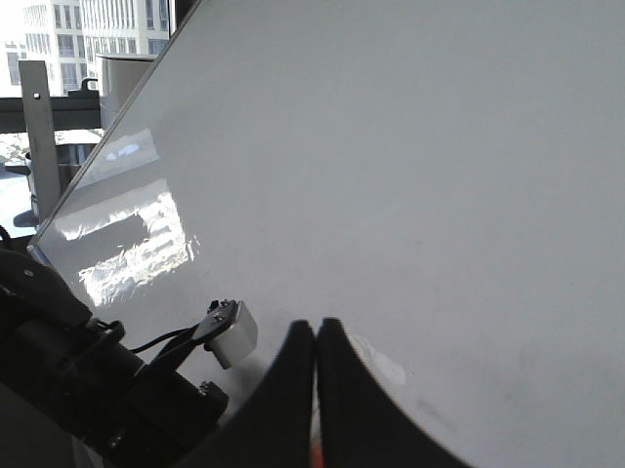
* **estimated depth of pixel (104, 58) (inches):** 43.4
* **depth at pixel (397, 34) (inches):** 18.6
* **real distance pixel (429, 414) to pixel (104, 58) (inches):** 43.0
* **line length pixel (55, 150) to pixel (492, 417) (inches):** 29.5
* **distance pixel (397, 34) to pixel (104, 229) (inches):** 18.8
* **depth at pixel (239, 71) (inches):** 25.1
